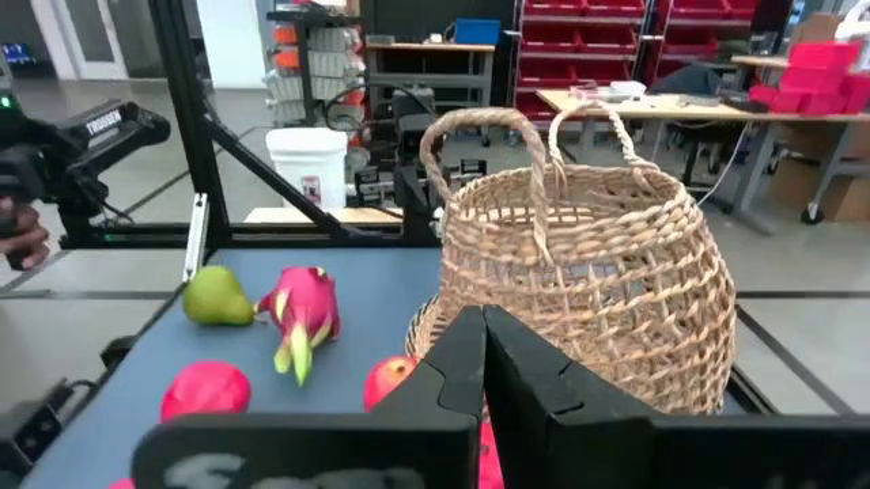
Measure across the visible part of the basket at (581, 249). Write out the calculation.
Physical size ≈ 24.9 cm
Edges: (442, 253), (721, 259)
Apparent size = √((721 - 442)² + (259 - 253)²) = 279 px
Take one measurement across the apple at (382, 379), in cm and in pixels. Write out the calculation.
Physical size ≈ 5.8 cm
Edges: (363, 397), (407, 357)
Apparent size = √((407 - 363)² + (397 - 357)²) = 59 px
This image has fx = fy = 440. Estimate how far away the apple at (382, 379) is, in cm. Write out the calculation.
Depth = focal length · physical size / apparent size = 440 · 5.8 / 59 = 43.3 cm
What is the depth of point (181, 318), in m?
0.600
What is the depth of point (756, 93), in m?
2.511
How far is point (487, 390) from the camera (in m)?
0.090
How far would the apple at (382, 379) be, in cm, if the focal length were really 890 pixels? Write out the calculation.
Depth = focal length · physical size / apparent size = 890 · 5.8 / 59 = 87.5 cm
